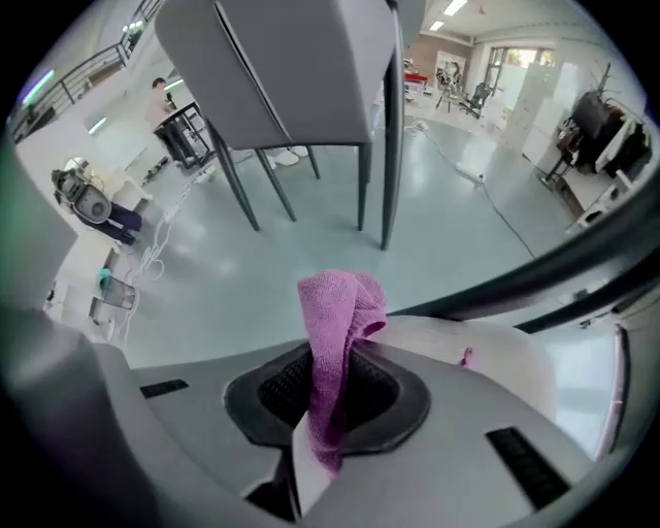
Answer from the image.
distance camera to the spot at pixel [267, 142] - 0.323 m
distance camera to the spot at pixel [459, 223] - 0.646 m
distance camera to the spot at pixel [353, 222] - 0.717 m
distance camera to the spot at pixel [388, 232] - 0.532 m
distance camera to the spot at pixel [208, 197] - 1.059 m
